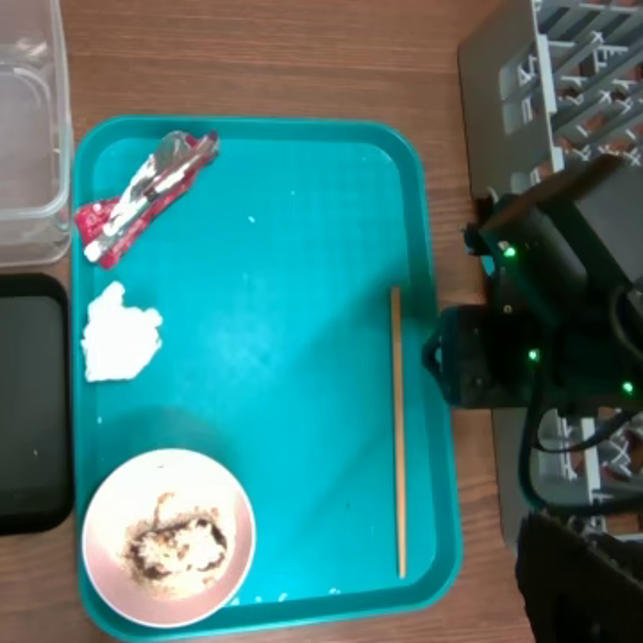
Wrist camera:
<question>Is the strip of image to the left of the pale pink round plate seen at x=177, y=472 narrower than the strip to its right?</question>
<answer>Yes.</answer>
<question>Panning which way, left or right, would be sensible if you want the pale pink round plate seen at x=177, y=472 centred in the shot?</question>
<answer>Left.</answer>
